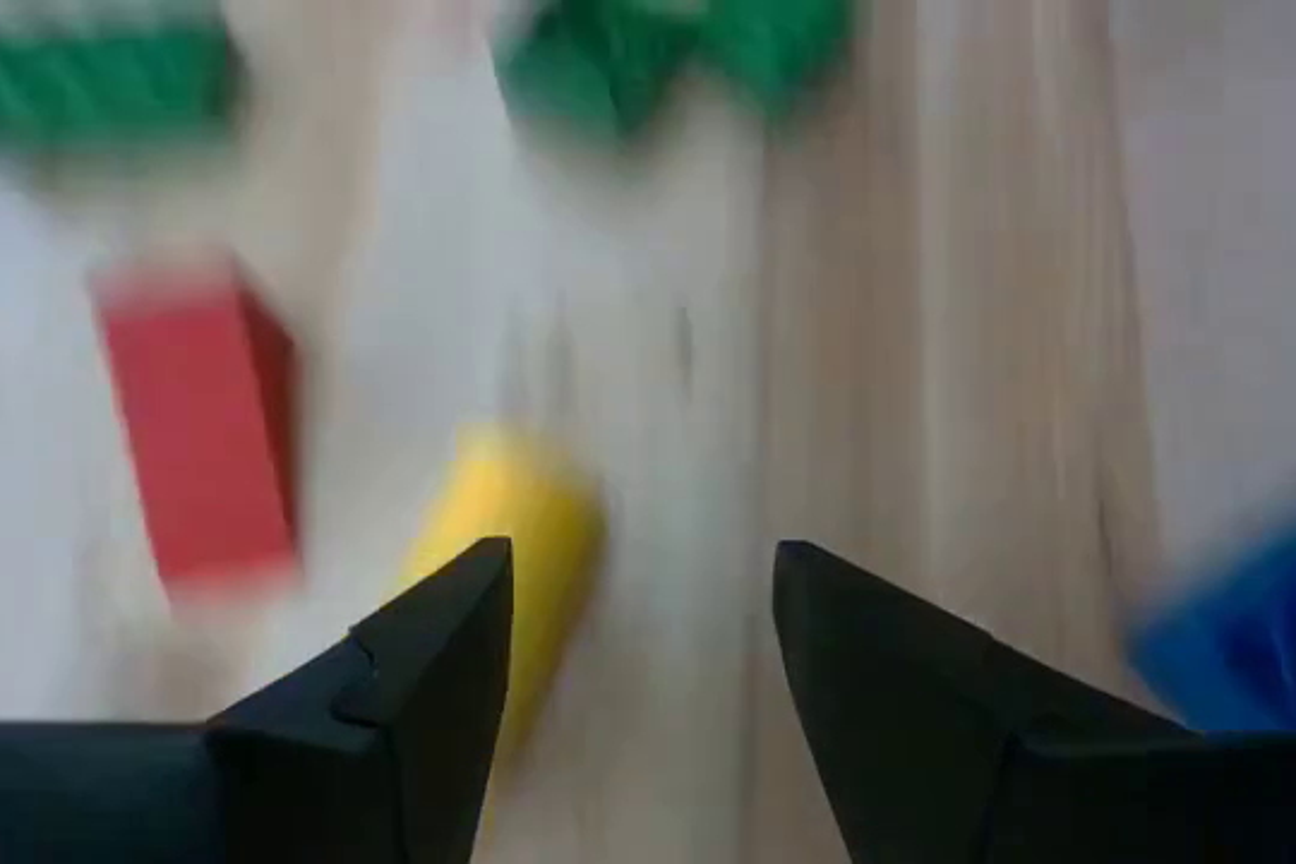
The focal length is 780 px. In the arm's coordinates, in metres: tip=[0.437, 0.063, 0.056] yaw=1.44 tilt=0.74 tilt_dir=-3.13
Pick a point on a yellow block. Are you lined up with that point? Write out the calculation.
Yellow block: at (519, 495)
Spot straight below the gripper: (662, 624)
Gap right in the picture: about -0.025 m
Gap up in the picture: about 0.022 m
Picture right, in the arm's axes = (cos(yaw), sin(yaw)) = (cos(1.44), sin(1.44)) = (0.130, 0.991)
Picture up, in the arm's axes = (-sin(yaw), cos(yaw)) = (-0.991, 0.130)
Move = gap right * picture right + gap up * picture up = -0.025 * (0.130, 0.991) + 0.022 * (-0.991, 0.130) = (-0.025, -0.022) m
Goal = tip + move = (0.437, 0.063) + (-0.025, -0.022) = (0.412, 0.041) m
Length of the move = sqrt((-0.025)^2 + (-0.022)^2) = 0.033 m
Lined up (within 0.02 m)? 0.033 >= 0.02, so no
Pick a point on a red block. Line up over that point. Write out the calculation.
Red block: at (200, 349)
Spot straight below the gripper: (662, 624)
Gap right in the picture: about -0.088 m
Gap up in the picture: about 0.051 m
Picture right, in the arm's axes = (cos(yaw), sin(yaw)) = (cos(1.44), sin(1.44)) = (0.130, 0.991)
Picture up, in the arm's axes = (-sin(yaw), cos(yaw)) = (-0.991, 0.130)
Move = gap right * picture right + gap up * picture up = -0.088 * (0.130, 0.991) + 0.051 * (-0.991, 0.130) = (-0.062, -0.081) m
Goal = tip + move = (0.437, 0.063) + (-0.062, -0.081) = (0.375, -0.018) m
Length of the move = sqrt((-0.062)^2 + (-0.081)^2) = 0.102 m
Lined up before moving (within 0.02 m)? 0.102 >= 0.02, so no
